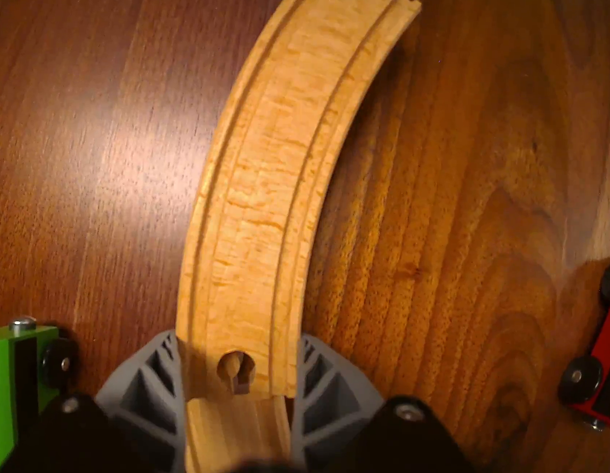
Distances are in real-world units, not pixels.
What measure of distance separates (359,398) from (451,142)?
10.5cm

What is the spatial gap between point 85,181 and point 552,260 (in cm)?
19.4

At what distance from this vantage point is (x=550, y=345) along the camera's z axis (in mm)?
140

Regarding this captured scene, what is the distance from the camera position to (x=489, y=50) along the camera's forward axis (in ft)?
0.489

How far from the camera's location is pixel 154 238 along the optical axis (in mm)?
133

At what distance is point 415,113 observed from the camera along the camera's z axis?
144mm

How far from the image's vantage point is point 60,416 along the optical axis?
6.5cm

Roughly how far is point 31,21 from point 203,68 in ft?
0.323

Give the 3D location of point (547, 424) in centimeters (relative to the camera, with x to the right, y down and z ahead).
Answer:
(10.2, 7.6, 13.7)

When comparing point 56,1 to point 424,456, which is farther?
point 56,1

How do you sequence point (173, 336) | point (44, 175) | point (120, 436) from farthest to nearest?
1. point (44, 175)
2. point (173, 336)
3. point (120, 436)

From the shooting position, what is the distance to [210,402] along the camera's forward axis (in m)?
0.110

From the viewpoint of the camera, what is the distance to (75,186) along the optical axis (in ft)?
0.436

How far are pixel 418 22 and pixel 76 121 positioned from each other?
6.04 inches

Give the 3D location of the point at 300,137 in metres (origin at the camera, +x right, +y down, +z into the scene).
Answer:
(-0.001, -0.032, 0.113)

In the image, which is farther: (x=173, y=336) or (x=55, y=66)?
(x=55, y=66)

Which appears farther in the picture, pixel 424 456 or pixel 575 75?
pixel 575 75

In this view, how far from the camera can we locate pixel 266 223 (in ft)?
0.369

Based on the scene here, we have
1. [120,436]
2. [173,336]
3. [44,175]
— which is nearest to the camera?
[120,436]

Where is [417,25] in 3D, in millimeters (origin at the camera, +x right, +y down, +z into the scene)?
(50, -89, 148)

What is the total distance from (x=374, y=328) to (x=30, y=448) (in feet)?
0.374

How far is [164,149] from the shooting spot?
137mm

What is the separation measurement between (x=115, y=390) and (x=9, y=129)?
136 mm
